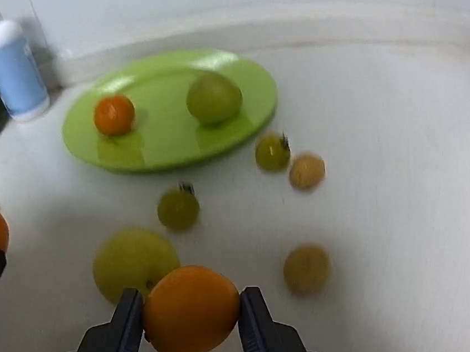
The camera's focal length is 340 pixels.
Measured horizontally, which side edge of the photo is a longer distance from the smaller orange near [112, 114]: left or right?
right
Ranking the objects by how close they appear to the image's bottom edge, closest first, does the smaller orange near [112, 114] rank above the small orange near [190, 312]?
no
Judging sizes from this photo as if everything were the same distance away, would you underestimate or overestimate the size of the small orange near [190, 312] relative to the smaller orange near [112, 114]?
overestimate
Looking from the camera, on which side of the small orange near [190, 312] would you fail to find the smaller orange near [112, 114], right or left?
right
